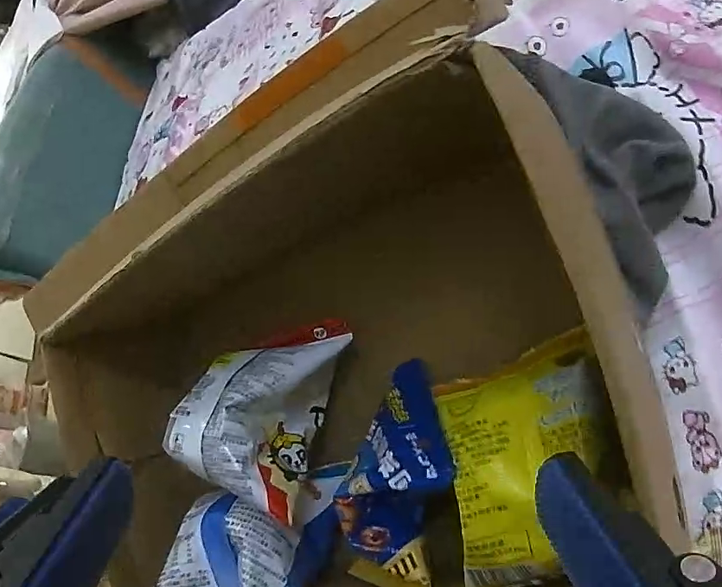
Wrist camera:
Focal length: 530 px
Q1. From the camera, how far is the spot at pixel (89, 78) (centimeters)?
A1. Looks like 74.4 cm.

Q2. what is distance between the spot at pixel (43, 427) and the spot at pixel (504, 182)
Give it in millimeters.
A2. Around 1815 mm.

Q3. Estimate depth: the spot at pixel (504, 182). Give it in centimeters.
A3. Roughly 22.3 cm from the viewpoint.

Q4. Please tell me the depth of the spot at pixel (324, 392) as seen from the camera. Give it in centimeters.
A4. Around 26.4 cm.

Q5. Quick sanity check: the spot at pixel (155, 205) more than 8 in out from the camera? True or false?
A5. true

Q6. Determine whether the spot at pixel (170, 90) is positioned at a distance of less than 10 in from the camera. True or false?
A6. false

